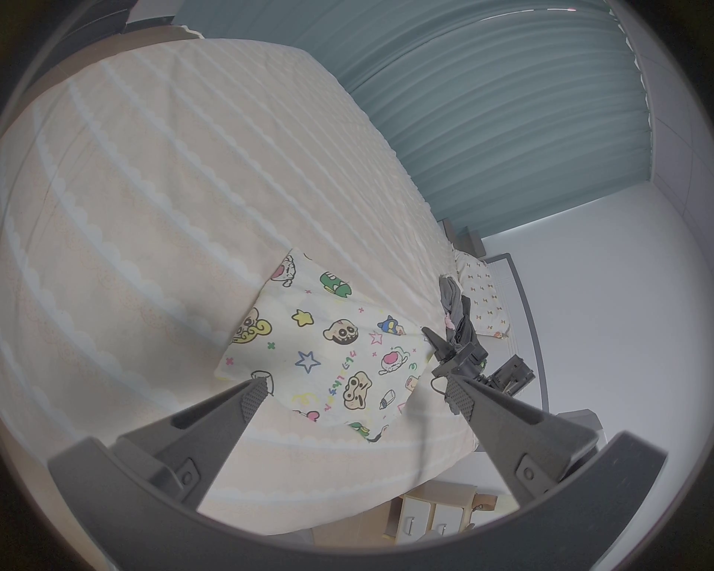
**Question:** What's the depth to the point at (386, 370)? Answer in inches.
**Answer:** Roughly 10.6 in.

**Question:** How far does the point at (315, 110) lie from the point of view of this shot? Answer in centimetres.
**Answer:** Roughly 44.2 cm.

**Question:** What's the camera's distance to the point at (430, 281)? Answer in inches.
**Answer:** Roughly 28.8 in.

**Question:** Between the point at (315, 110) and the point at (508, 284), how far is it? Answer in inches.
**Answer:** Roughly 65.9 in.

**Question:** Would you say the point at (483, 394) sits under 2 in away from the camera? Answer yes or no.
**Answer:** No.

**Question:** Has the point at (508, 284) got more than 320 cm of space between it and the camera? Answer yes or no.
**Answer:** No.

